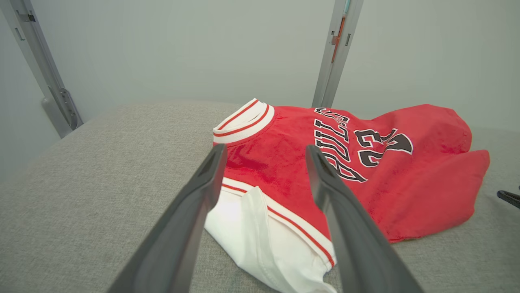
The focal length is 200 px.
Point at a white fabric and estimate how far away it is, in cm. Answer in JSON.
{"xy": [264, 246], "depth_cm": 15.4}
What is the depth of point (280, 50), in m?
0.633
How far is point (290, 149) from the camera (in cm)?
23.5
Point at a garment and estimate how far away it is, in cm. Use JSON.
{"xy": [410, 170], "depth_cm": 23.6}
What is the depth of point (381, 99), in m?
0.706
